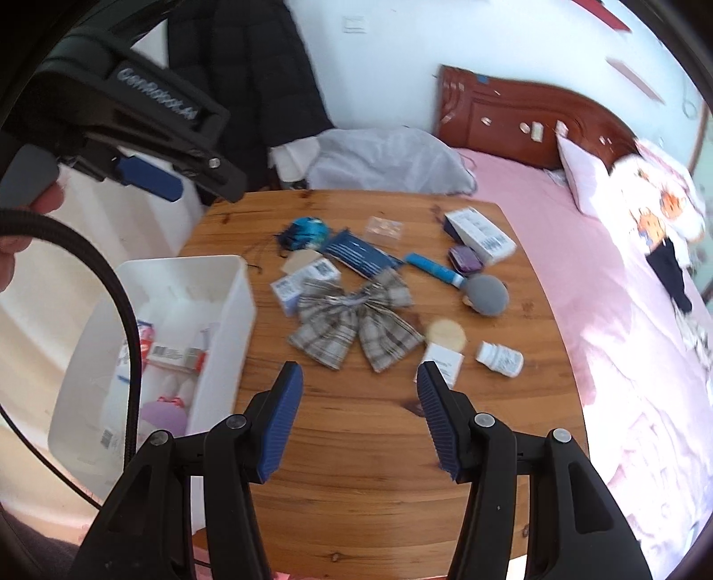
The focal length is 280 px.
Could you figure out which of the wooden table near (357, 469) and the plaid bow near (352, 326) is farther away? Depth comparison of the wooden table near (357, 469) and the plaid bow near (352, 326): the farther is the plaid bow.
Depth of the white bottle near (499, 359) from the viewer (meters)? From where the picture was taken, the white bottle near (499, 359) is about 0.271 m away.
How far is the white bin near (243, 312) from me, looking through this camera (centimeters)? The range from the camera to the white bin near (243, 312) is 28.6 cm.
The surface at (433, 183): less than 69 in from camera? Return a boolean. True
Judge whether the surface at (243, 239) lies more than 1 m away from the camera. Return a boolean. False
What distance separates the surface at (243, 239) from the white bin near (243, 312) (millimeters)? distance from the surface at (243, 239) to the white bin near (243, 312) is roughly 197 mm
